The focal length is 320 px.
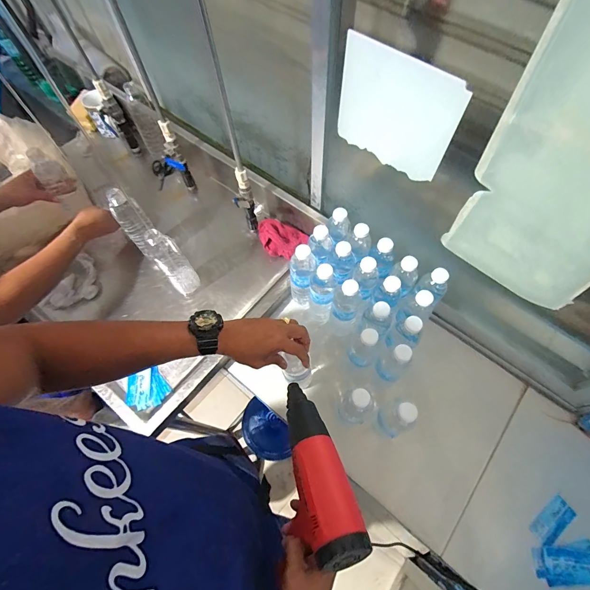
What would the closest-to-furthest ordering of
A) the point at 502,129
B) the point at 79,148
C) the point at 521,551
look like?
the point at 502,129 → the point at 521,551 → the point at 79,148

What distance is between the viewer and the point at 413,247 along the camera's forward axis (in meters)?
0.67

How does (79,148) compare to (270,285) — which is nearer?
(270,285)

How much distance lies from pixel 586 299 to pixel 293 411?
0.76 metres

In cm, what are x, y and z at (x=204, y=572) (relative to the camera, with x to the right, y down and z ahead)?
(-9.7, 29.9, 33.0)

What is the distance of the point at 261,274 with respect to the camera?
2.617 ft

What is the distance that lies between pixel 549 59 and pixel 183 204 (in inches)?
33.23

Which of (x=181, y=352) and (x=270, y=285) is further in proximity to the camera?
(x=270, y=285)

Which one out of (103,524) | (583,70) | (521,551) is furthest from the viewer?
(521,551)

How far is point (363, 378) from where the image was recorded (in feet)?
2.28

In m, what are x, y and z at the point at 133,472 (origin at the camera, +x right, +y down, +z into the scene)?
(-0.154, 0.171, 0.302)

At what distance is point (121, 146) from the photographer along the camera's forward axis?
102.4 centimetres

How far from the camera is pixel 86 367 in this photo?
0.42m

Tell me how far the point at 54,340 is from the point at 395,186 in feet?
2.04

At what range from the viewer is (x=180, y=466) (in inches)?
14.96

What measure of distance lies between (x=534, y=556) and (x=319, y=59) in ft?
3.12

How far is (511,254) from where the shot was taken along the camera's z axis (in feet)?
1.74

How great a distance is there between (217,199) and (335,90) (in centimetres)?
46.7

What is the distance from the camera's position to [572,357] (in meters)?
0.74

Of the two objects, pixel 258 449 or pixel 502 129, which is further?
pixel 258 449

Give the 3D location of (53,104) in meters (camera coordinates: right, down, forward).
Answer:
(-0.794, -0.624, 1.125)

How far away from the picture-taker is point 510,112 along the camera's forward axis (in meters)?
0.39

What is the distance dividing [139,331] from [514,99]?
1.842 feet
